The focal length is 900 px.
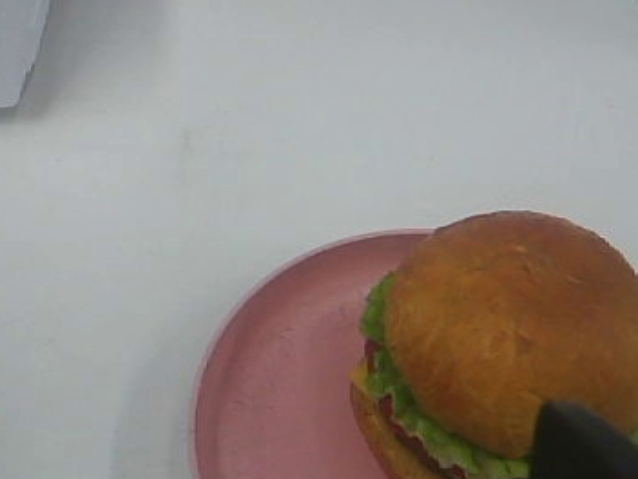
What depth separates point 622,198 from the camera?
49.9 centimetres

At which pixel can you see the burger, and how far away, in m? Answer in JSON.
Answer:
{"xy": [512, 367], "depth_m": 0.313}

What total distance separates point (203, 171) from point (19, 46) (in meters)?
0.126

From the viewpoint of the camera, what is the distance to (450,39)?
1.941 feet

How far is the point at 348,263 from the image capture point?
0.434 m

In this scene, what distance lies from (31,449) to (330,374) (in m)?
0.134

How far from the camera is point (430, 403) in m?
0.329

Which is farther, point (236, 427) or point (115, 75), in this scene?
point (115, 75)

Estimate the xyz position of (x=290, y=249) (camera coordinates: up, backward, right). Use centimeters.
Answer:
(-0.5, -46.7, -1.5)

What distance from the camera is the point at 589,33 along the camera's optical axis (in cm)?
59.8

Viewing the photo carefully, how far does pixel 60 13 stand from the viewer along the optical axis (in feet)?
1.969

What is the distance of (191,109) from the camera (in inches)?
21.25

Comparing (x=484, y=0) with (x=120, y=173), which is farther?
(x=484, y=0)

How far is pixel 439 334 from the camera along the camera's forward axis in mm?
325

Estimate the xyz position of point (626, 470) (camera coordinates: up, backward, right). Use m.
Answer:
(-0.025, -0.102, 0.033)

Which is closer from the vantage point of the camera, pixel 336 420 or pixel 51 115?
pixel 336 420

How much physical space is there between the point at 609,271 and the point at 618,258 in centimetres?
1.3

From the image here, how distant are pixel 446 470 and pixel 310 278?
12.6cm
